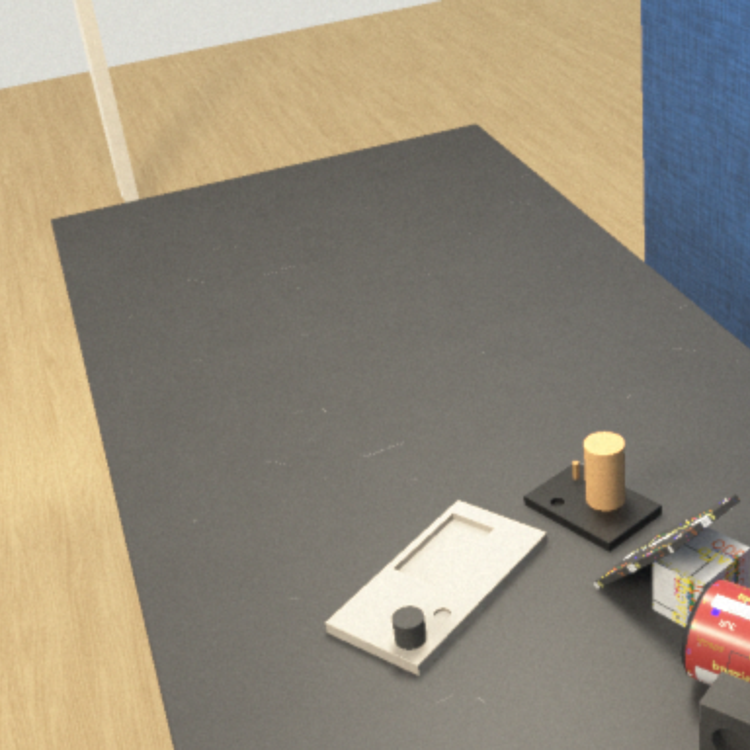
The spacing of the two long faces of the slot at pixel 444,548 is 39 mm.
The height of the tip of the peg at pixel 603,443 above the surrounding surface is 52 mm.
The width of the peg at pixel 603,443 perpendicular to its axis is 30 mm.
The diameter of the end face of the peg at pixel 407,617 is 23 mm.
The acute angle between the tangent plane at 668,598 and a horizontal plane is 90 degrees.
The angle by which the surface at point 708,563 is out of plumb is 89 degrees.
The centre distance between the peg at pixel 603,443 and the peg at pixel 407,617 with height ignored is 206 mm.
